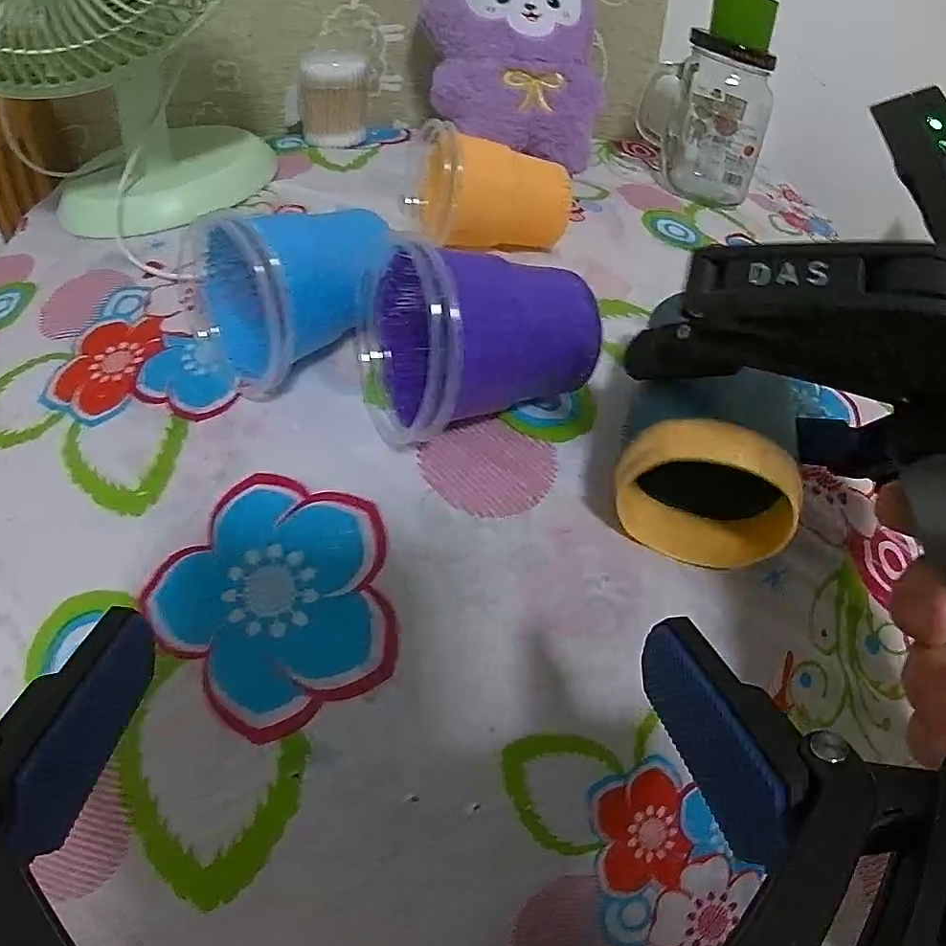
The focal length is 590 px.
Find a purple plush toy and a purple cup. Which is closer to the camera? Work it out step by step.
Purple plush toy: at (508, 11), depth ≈ 33.6 cm
Purple cup: at (465, 335), depth ≈ 18.4 cm
Compare the depths: 18.4 < 33.6
Closer: purple cup
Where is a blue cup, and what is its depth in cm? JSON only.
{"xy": [280, 283], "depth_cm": 20.3}
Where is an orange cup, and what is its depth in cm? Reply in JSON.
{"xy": [482, 192], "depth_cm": 28.0}
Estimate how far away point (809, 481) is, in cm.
21.7
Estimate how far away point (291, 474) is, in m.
0.219
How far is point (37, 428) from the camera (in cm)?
23.3
